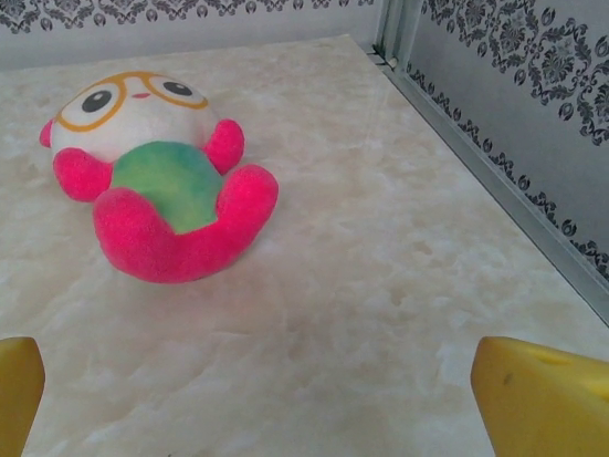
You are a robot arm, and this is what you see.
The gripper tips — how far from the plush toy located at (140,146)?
8.5in in a straight line.
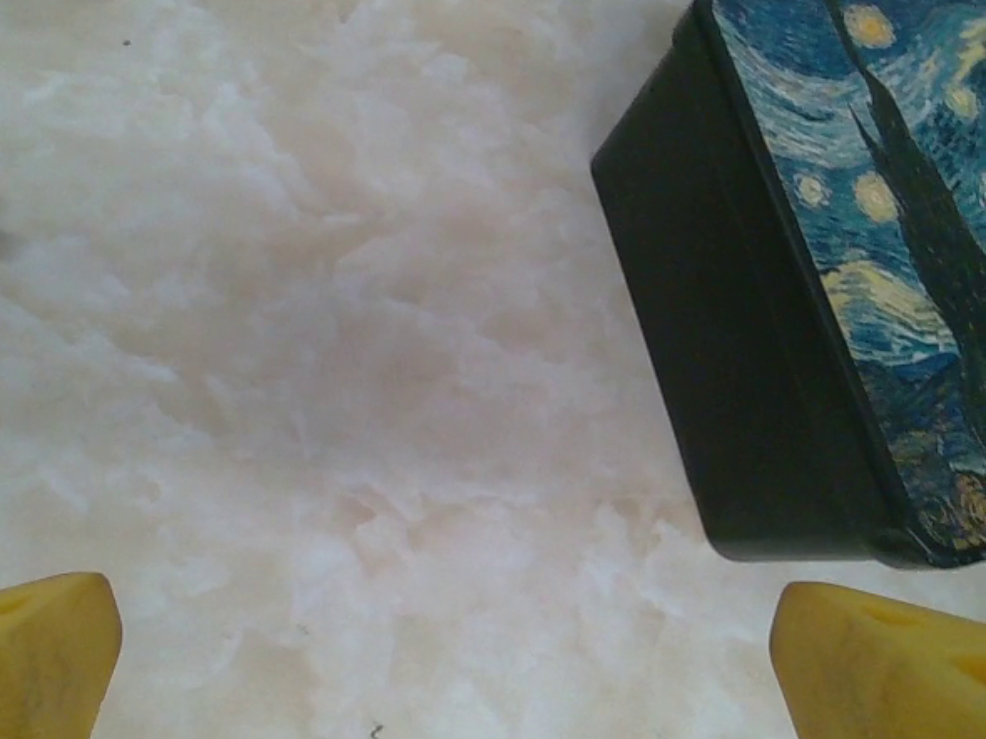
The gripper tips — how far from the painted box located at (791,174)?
6.3in in a straight line.
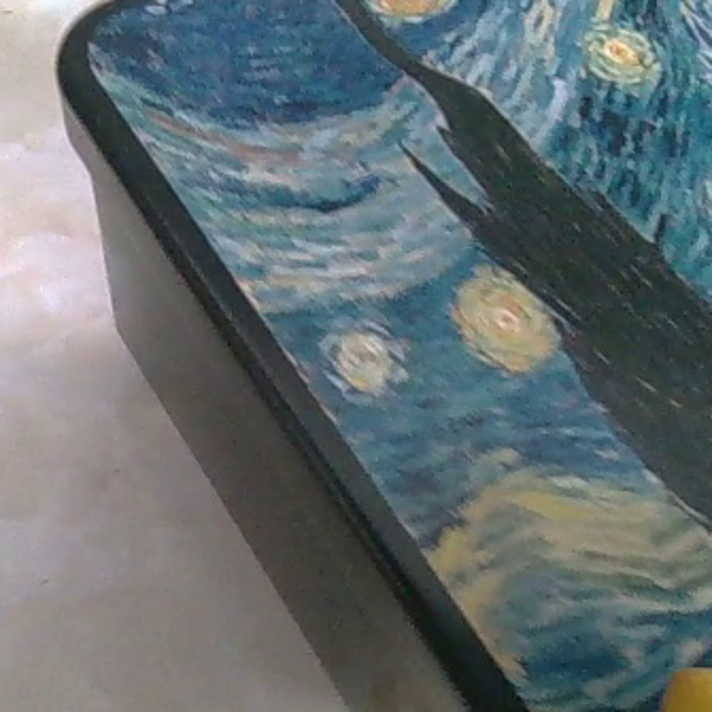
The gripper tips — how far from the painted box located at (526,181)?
3.4in in a straight line.
